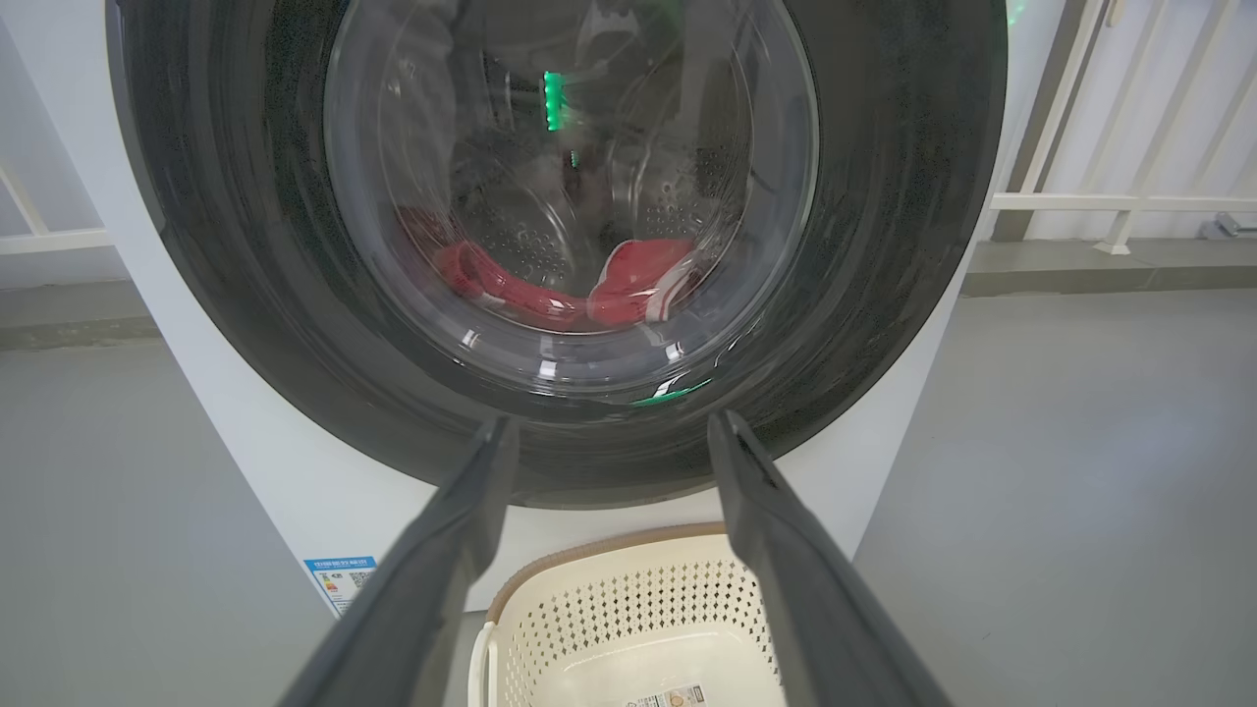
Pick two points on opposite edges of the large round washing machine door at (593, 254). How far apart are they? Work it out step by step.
Actual size ~ 45.0 cm
Edge pixels: (168, 254), (963, 254)
Size in pixels = 963 - 168 = 795 px
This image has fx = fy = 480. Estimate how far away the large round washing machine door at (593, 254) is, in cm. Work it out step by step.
Distance = focal length * actual size / size in pixels = 480 * 45.0 / 795 = 27.2 cm
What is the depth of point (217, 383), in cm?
31.4
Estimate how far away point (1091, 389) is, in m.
0.818
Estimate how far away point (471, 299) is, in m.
0.375
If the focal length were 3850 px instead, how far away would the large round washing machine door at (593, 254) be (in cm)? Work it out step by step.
Distance = focal length * actual size / size in pixels = 3850 * 45.0 / 795 = 217.9 cm
